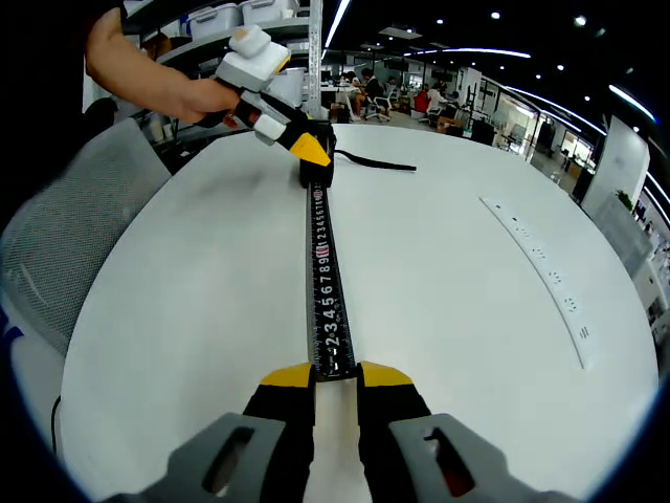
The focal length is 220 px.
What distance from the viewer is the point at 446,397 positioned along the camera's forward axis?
111mm

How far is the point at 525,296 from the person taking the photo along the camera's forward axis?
16.4cm

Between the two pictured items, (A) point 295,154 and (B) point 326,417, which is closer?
(B) point 326,417

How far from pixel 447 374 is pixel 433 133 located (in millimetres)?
714

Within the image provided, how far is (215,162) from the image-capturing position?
37.6cm

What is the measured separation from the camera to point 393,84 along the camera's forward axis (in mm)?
4077

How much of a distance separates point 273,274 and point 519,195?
0.48 meters

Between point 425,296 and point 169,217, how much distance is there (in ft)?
1.09

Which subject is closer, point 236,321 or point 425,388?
point 425,388

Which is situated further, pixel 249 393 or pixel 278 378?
pixel 249 393

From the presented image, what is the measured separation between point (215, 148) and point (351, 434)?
24.70 inches

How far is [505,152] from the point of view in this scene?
61.7 centimetres

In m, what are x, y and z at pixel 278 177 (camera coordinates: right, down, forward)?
(-0.089, -0.120, 0.306)

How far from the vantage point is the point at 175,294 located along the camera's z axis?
157 mm

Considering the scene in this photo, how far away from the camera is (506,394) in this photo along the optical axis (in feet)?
0.34

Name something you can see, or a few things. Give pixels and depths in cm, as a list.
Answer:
- blade (324, 283): 16.2 cm

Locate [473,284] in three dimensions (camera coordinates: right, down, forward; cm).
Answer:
(12.4, 2.4, 17.6)

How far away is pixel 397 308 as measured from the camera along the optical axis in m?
0.16
